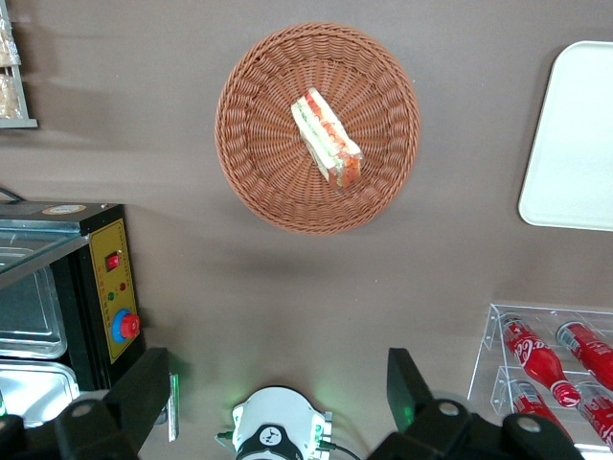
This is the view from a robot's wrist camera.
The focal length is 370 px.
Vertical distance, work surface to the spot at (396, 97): 1.4 inches
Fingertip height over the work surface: 18.3 inches
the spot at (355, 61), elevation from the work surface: 0.9 inches
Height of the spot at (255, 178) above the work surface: 0.9 inches
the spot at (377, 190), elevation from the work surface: 1.3 inches
